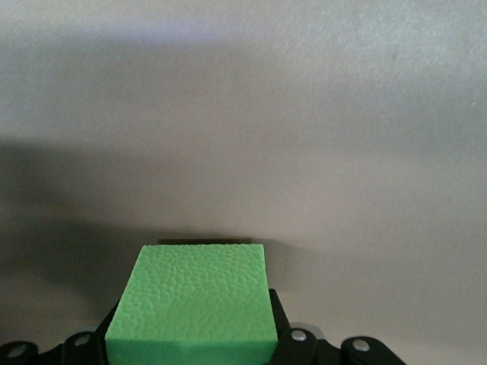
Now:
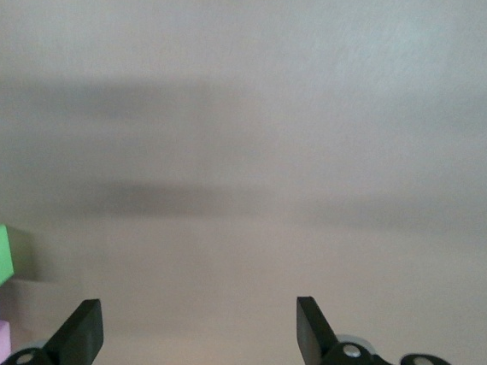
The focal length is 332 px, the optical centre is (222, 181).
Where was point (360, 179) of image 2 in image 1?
out of view
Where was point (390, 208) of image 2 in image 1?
out of view
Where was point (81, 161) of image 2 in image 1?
[110, 93]
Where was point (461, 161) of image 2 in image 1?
out of view
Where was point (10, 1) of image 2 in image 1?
out of view
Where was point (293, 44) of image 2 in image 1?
out of view
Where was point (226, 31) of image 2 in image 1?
out of view
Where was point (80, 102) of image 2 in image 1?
out of view
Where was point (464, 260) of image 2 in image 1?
out of view
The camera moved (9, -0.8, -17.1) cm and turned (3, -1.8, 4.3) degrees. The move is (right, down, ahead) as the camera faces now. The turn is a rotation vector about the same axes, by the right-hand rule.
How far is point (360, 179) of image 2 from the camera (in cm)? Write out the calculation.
In image 1: out of view, so can't triangulate
Depth ≈ 30.9 cm
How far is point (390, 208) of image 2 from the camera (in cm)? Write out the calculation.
In image 1: out of view, so can't triangulate
Depth ≈ 31.6 cm
